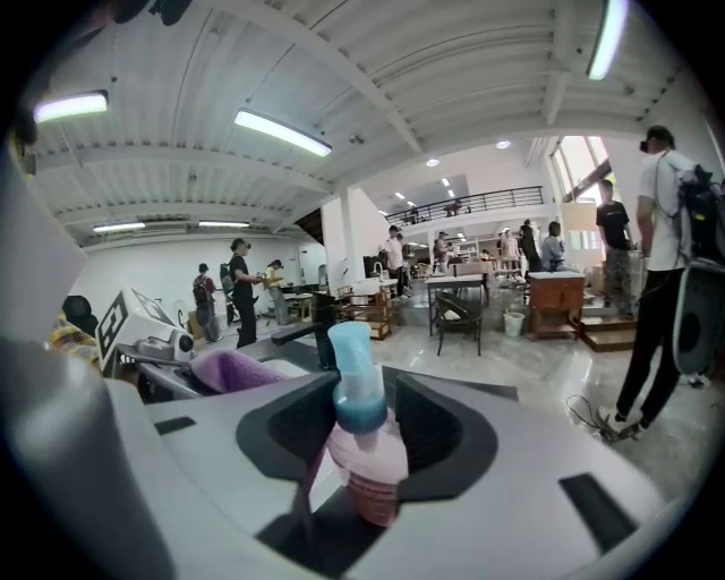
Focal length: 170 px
The scene depth at the surface at (x=501, y=343) is 1.6 m.
The scene depth at the surface at (x=440, y=144) is 1.9 m.
The surface at (x=440, y=144) and the surface at (x=436, y=356) sit about 2.8 m from each other.
The image puts the surface at (x=489, y=265) at a depth of 2.2 m.
Seen from the camera, the surface at (x=410, y=301) lies at a depth of 3.0 m.
